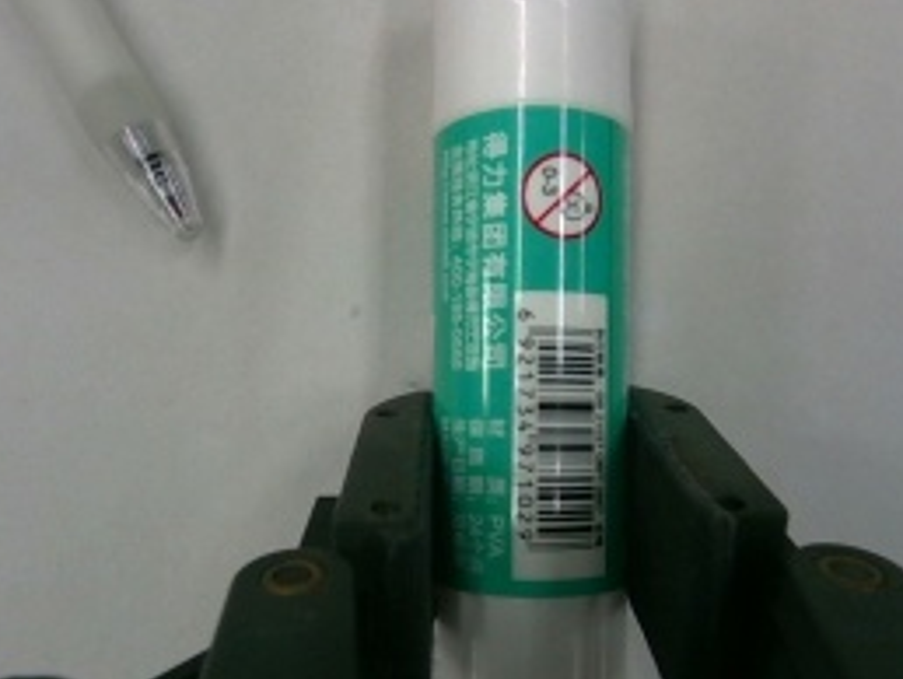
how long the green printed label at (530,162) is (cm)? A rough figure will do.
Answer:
about 5 centimetres
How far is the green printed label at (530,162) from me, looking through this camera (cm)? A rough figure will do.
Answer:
about 8 centimetres
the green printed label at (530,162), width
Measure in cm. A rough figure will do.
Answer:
about 2 centimetres
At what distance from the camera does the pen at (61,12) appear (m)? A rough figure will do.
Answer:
about 0.12 metres
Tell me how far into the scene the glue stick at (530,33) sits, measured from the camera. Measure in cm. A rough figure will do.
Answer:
about 8 centimetres
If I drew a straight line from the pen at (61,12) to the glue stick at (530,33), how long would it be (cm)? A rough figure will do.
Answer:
about 8 centimetres
